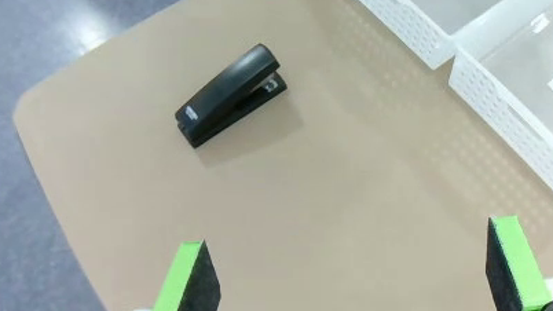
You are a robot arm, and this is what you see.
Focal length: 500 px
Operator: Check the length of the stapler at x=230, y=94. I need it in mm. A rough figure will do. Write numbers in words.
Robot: one hundred fifteen millimetres
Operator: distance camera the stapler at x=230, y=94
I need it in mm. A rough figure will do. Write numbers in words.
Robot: four hundred seventy-five millimetres
